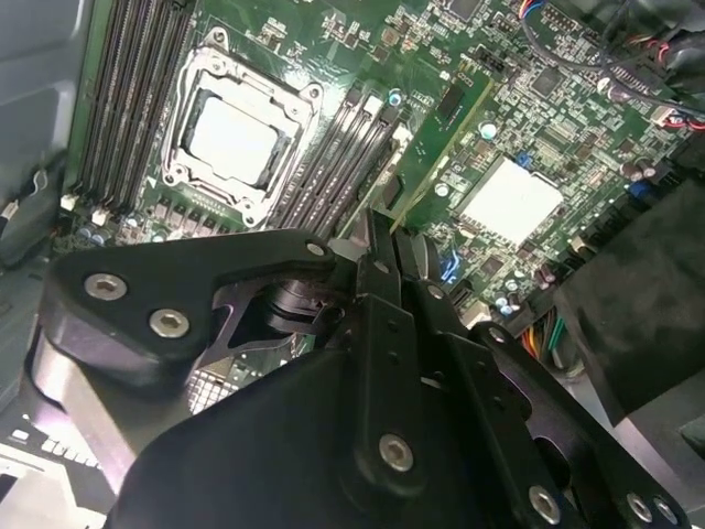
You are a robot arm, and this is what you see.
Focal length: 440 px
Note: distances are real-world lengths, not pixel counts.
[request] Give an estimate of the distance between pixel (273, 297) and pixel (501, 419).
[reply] ~5.9 cm
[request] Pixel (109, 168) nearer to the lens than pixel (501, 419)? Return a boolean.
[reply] false
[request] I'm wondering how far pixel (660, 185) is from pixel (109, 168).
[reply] ~32.6 cm
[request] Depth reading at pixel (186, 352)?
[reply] ~6.8 cm
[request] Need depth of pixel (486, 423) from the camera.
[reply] ~7.7 cm
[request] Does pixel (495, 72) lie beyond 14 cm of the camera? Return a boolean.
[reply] true
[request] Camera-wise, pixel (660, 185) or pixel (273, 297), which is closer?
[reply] pixel (273, 297)
